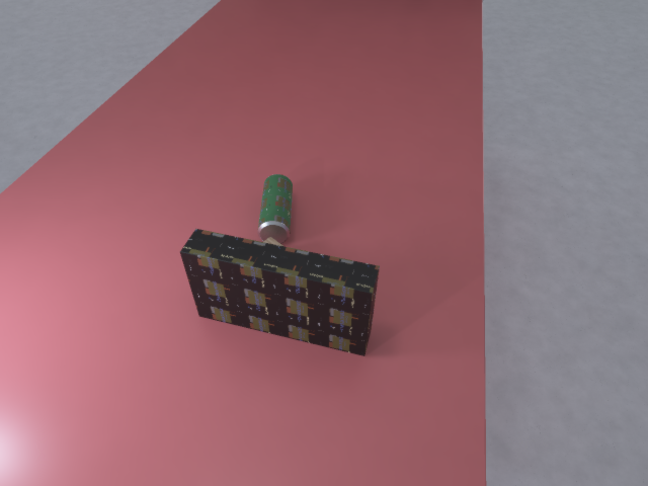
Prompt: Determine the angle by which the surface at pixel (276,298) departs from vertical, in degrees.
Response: 0 degrees

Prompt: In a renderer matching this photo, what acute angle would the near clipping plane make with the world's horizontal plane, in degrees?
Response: 45 degrees

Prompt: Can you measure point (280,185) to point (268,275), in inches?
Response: 11.3 inches

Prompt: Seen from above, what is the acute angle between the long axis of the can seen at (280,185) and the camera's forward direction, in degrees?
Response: 1 degree

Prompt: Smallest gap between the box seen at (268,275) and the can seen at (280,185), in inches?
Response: 4.6 inches

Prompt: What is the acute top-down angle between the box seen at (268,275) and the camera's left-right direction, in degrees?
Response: 15 degrees

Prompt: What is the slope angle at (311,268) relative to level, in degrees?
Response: 0 degrees

